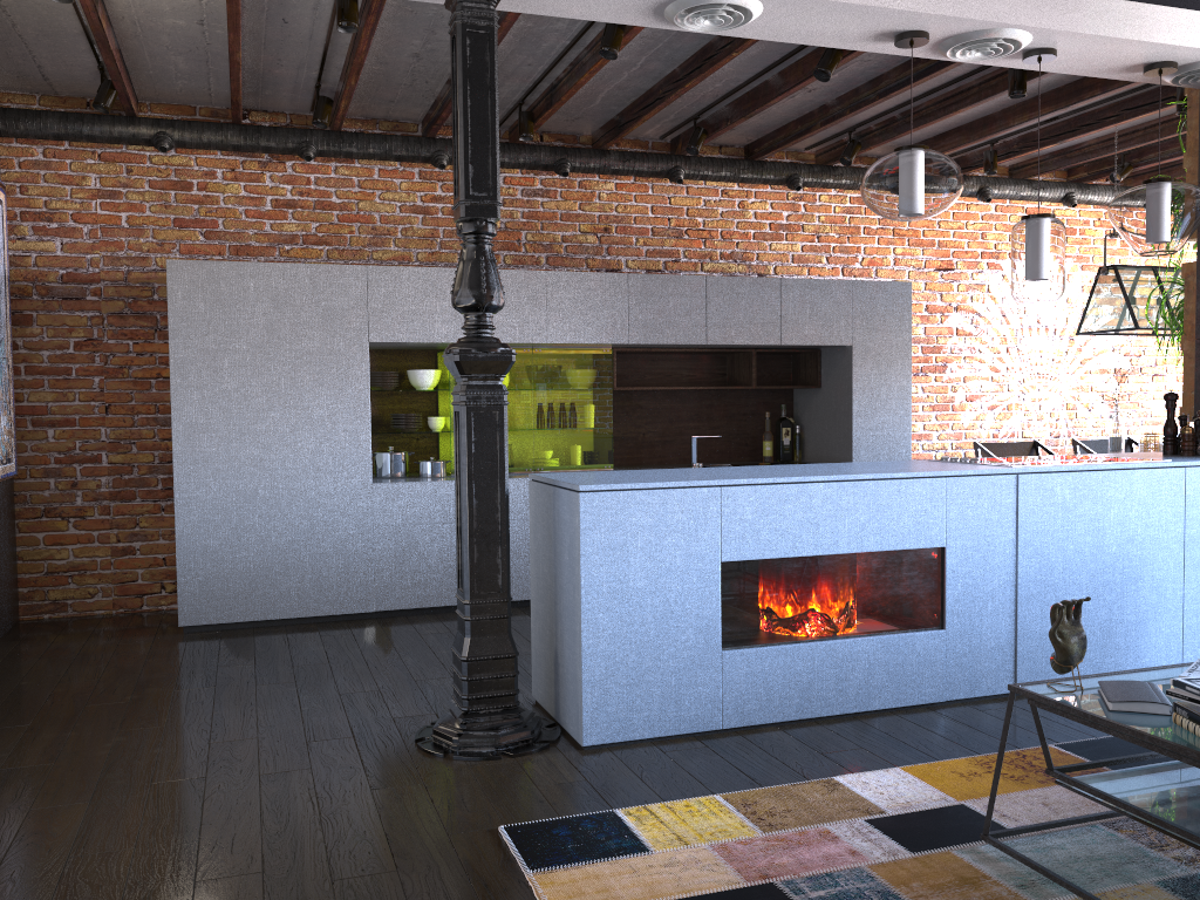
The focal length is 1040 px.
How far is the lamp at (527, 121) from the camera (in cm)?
560.7
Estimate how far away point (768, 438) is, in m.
6.612
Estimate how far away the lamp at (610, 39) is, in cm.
426.2
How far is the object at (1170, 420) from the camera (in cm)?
449.5
